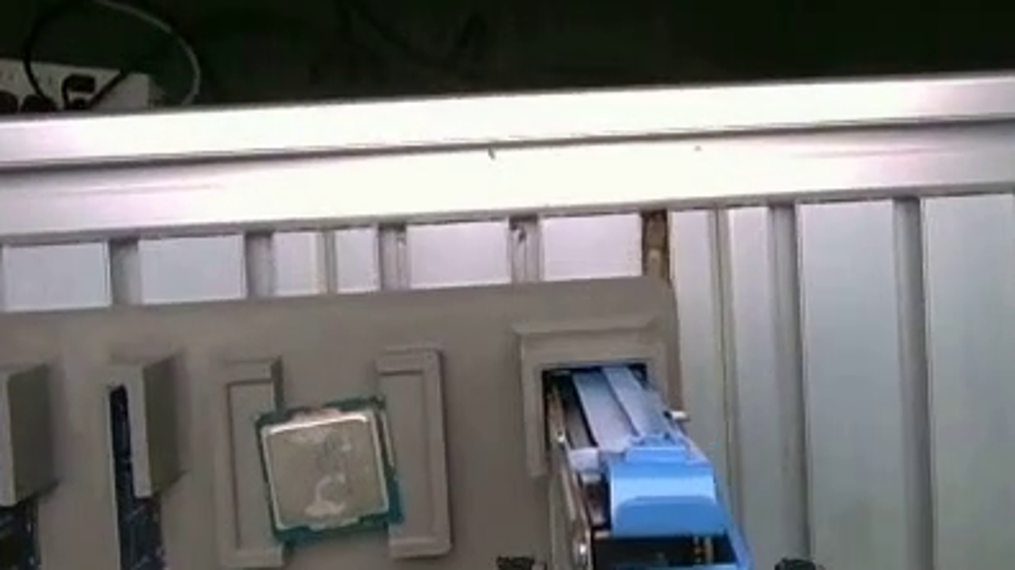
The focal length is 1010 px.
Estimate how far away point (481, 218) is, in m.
0.307
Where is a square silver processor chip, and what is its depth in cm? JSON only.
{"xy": [331, 471], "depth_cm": 28.5}
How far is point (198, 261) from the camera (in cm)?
30.0
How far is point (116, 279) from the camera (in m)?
0.300
